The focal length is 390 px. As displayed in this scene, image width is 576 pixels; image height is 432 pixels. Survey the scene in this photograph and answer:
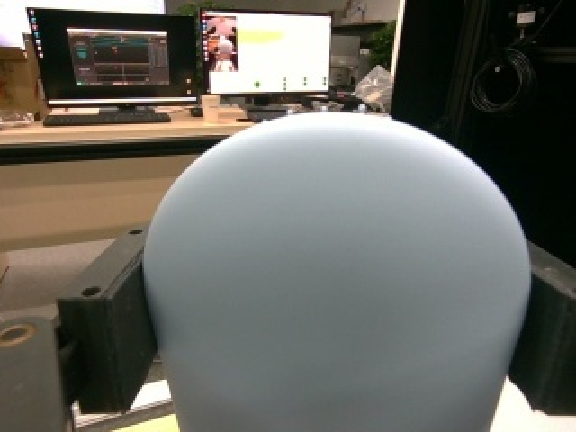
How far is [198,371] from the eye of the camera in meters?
0.074

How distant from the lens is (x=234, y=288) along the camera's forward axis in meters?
0.068

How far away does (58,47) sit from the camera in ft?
4.846

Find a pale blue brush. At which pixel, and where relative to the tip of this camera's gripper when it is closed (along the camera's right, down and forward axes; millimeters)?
(337, 270), offset (0, 2, -48)

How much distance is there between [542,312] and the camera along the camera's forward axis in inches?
2.97

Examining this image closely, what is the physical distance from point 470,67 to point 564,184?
0.418 meters

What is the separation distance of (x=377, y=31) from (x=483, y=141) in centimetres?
339.1

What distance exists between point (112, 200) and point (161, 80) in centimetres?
58.0

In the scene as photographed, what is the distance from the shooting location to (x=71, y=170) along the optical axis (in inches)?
53.74

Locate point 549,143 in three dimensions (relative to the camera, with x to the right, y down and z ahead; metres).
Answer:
(0.707, -0.197, 1.055)

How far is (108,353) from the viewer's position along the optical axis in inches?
2.71

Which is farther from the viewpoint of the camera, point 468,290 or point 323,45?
point 323,45

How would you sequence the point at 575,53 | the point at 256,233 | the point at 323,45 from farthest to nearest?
the point at 323,45
the point at 575,53
the point at 256,233

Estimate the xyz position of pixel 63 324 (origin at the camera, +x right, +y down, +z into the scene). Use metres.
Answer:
(-0.040, 0.019, 0.069)

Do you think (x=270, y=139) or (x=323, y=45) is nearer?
(x=270, y=139)

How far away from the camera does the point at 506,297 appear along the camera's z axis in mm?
70

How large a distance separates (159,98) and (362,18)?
3213mm

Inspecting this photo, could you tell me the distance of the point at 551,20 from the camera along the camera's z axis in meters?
1.015
